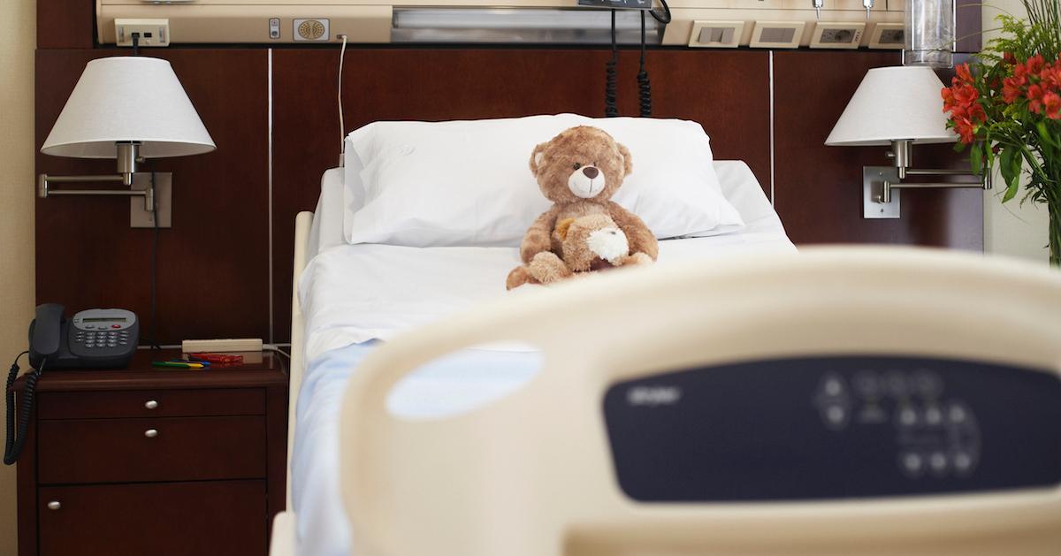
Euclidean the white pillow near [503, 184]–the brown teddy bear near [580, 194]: 0.23 m
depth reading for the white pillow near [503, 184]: 2.70 m
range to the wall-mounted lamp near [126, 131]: 2.69 m
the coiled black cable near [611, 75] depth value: 3.03 m
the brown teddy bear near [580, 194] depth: 2.51 m
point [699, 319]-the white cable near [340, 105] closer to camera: point [699, 319]
